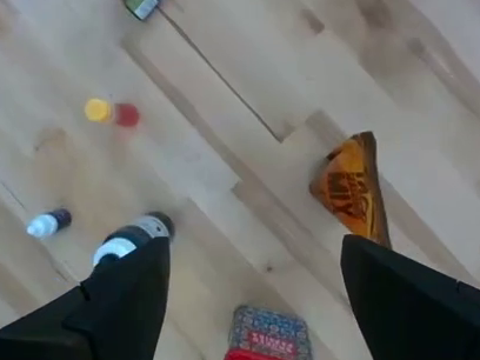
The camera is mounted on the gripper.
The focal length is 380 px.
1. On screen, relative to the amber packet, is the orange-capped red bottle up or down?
up
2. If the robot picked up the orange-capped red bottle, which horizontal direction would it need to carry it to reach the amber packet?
right
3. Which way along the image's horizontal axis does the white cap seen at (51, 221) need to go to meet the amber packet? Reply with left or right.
right
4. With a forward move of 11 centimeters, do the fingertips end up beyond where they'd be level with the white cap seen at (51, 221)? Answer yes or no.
no
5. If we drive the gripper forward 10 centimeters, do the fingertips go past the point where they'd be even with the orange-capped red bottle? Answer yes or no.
no
